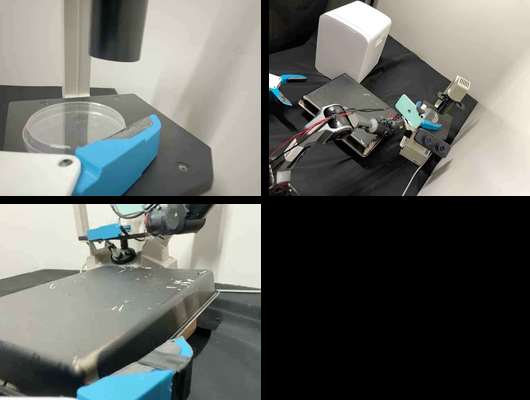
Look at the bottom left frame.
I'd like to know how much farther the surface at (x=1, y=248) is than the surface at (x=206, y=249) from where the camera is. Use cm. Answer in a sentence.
The surface at (x=1, y=248) is 35.7 centimeters farther back.
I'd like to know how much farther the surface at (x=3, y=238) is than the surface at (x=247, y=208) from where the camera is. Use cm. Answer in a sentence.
The surface at (x=3, y=238) is 44.7 centimeters farther back.
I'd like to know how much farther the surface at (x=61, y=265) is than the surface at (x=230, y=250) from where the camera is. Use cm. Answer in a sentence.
The surface at (x=61, y=265) is 43.1 centimeters farther back.
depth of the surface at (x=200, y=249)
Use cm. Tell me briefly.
Around 76.6 centimeters.
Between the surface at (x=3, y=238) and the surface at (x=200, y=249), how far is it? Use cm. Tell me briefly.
Close to 79.3 centimeters.
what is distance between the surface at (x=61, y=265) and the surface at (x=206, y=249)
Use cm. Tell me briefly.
Around 64.0 centimeters, point to point.
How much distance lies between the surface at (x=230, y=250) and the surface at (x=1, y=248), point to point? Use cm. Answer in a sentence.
They're about 88.6 centimeters apart.
